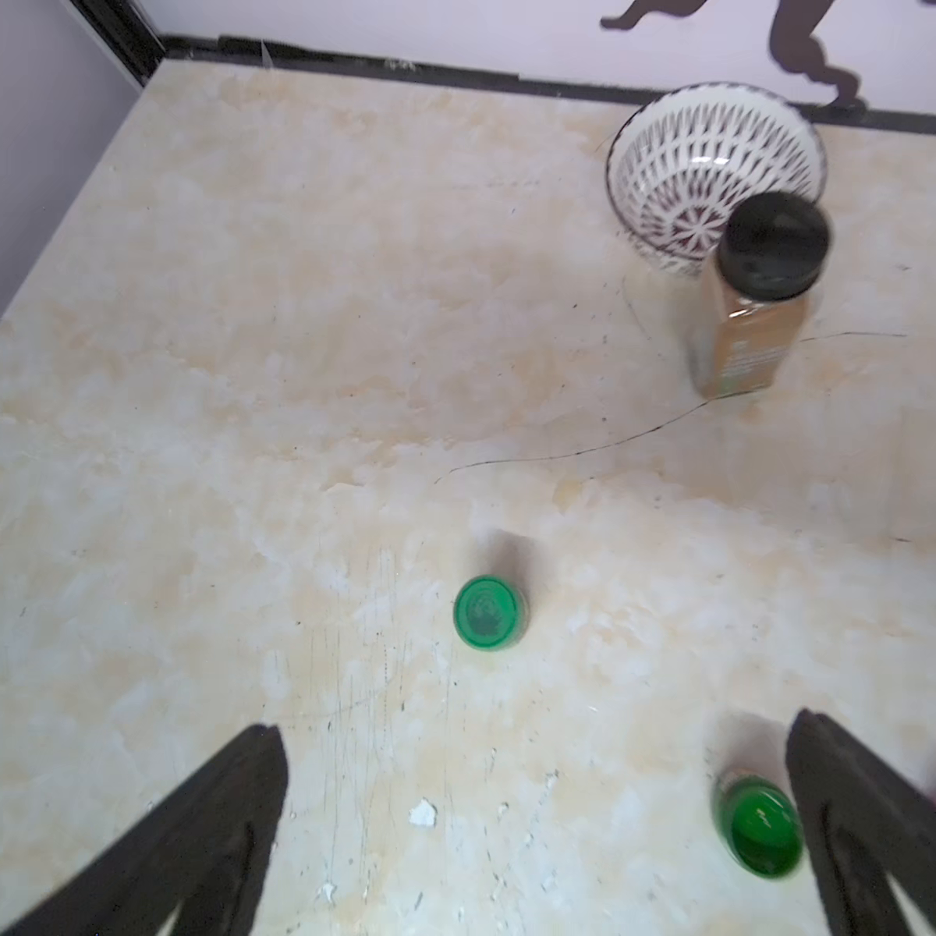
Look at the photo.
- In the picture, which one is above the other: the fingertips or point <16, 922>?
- the fingertips
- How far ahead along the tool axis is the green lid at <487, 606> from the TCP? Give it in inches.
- ~5 inches
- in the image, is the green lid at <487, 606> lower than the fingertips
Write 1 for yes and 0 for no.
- 0
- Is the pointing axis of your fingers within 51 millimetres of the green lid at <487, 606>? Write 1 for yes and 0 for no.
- 0
